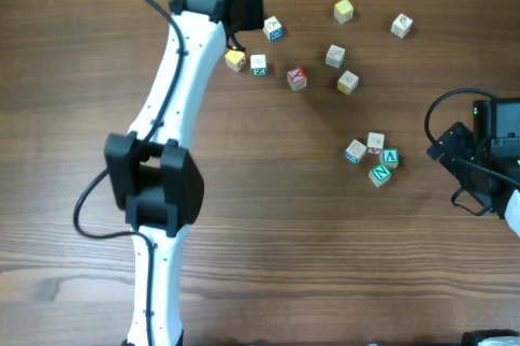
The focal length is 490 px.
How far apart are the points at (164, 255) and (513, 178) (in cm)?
42.4
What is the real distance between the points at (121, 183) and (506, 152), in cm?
46.8
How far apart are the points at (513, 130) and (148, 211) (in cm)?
45.9
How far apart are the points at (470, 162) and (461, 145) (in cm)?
4.8
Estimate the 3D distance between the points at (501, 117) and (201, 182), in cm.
38.1
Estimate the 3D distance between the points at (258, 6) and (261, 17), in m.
0.017
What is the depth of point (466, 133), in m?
0.735
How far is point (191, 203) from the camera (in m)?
0.593
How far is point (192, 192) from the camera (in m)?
0.589
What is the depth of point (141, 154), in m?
0.588
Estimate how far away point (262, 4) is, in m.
0.784
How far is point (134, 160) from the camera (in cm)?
59.9
